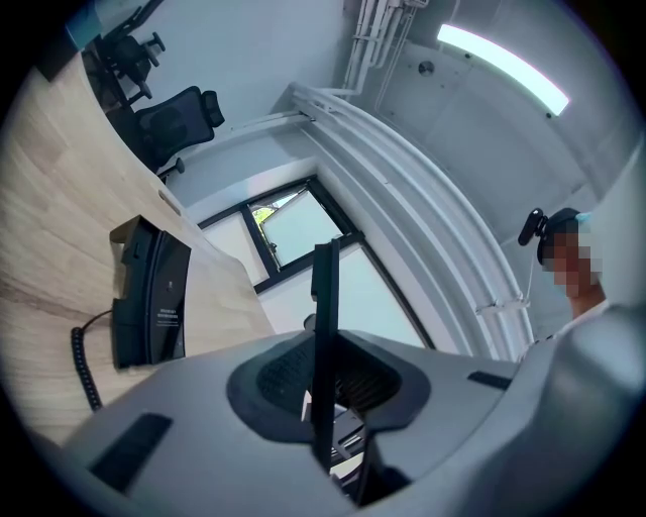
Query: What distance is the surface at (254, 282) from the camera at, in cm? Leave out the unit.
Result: 120.2
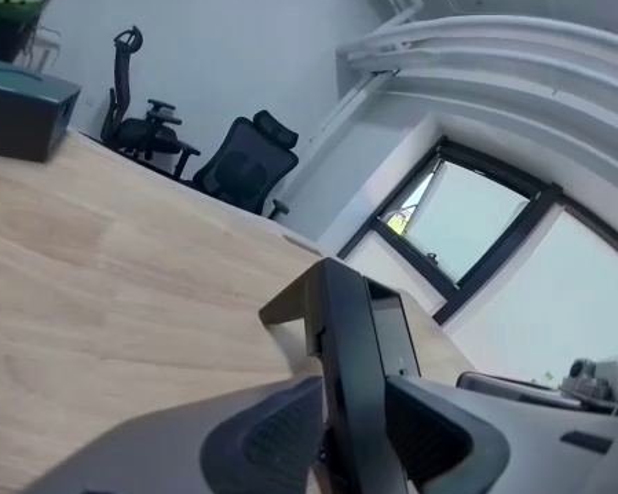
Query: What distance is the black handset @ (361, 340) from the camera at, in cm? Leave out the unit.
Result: 12.0
